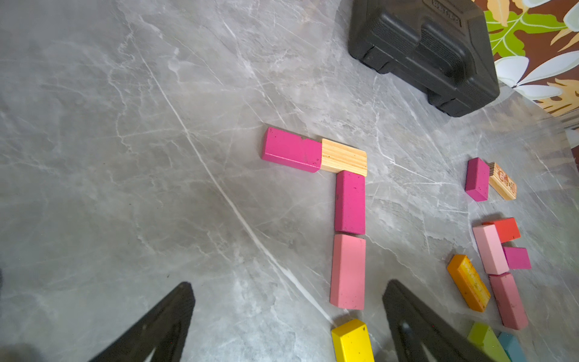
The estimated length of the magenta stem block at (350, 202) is 61 mm.
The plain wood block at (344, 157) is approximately 30 mm in width.
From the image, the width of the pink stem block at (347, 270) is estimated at 33 mm.
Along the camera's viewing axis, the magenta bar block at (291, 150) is 202 mm out.
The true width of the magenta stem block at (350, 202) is 33 mm.
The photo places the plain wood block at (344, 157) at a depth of 225 mm.
